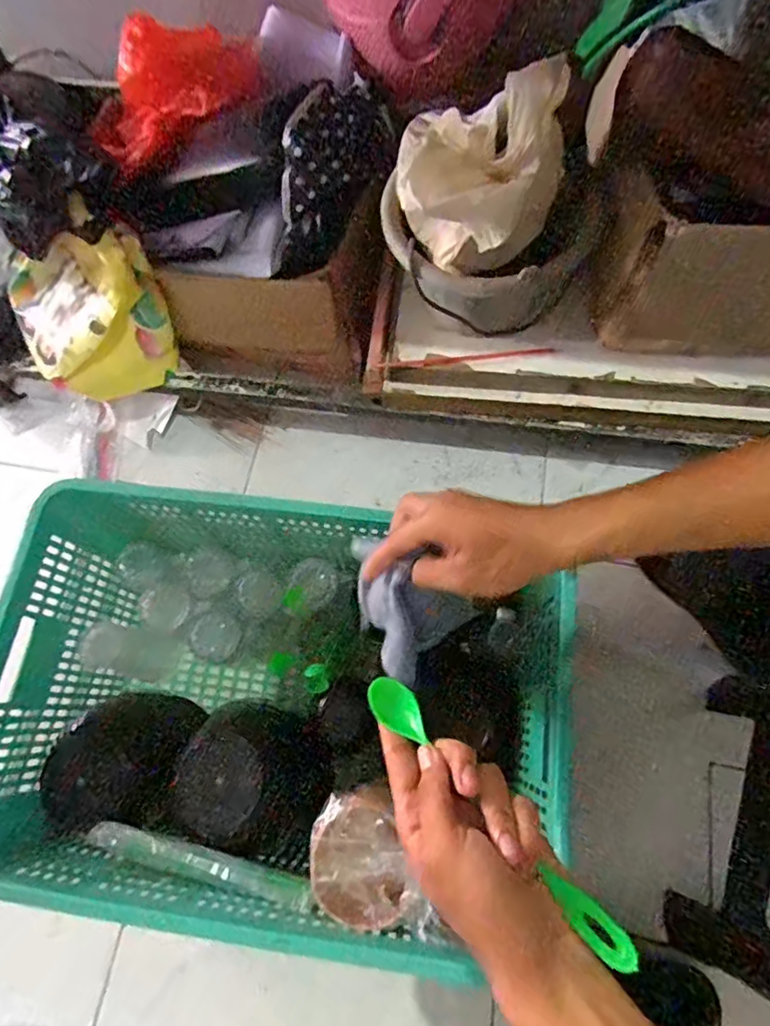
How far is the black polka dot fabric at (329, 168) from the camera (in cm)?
72.7
